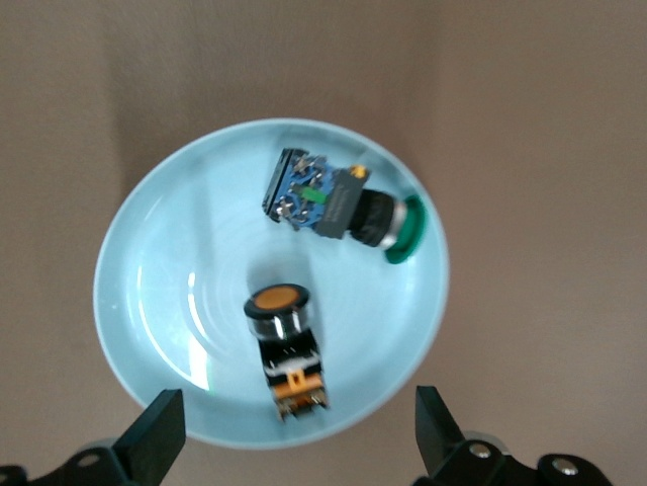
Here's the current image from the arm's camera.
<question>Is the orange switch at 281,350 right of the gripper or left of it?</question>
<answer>left</answer>
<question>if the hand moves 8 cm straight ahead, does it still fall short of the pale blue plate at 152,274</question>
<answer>no</answer>
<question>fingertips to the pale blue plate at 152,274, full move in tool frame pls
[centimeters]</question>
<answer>7.9 cm left, 4.5 cm up, 3.9 cm forward</answer>
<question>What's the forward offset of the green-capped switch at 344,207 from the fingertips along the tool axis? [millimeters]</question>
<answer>26 mm</answer>
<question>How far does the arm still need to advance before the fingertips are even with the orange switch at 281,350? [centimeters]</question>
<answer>3.8 cm</answer>
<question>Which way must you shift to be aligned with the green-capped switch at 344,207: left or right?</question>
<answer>right</answer>
